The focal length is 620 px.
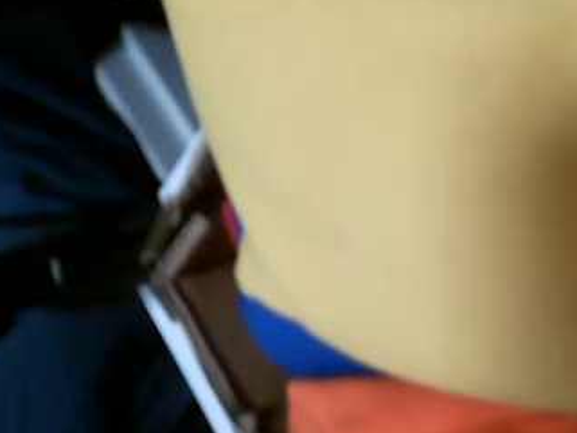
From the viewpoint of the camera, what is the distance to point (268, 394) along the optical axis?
190mm

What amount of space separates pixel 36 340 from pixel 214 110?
39.7cm

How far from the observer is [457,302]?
3.67 inches

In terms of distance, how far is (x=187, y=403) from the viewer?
0.411 m

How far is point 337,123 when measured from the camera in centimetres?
9.0

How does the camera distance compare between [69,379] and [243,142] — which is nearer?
[243,142]

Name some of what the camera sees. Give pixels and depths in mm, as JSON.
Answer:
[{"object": "bag", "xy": [479, 162], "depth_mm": 79}, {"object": "box wall", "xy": [213, 309], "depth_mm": 203}]

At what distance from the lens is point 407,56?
0.079 metres

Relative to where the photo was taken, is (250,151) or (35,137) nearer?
(250,151)

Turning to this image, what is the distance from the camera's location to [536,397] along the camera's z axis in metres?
0.103

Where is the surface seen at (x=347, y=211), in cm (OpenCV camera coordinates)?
(0.9, -0.1, 9.7)

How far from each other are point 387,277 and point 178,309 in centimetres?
11.7

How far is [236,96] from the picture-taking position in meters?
0.102

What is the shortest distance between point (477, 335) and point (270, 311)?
70 mm

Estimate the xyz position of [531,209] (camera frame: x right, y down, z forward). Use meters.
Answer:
(0.032, -0.001, 0.080)

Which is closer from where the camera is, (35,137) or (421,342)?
(421,342)

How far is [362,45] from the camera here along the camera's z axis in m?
0.082

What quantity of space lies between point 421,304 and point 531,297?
17mm
